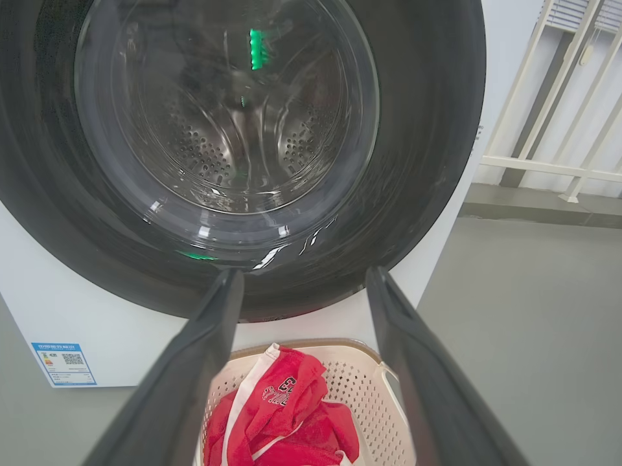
From where the picture was taken, the point at (465, 39) is about 26 cm away.
The camera sees the point at (504, 341) at a depth of 75 cm.
The range from the camera to the point at (113, 297) is 41 cm.
Along the camera's viewing axis, the point at (360, 99) is 31 cm out.
Measured from the camera, the farther of the point at (479, 71) and the point at (13, 410) is the point at (13, 410).
The estimated depth of the point at (195, 276) from the camera is 38 cm.
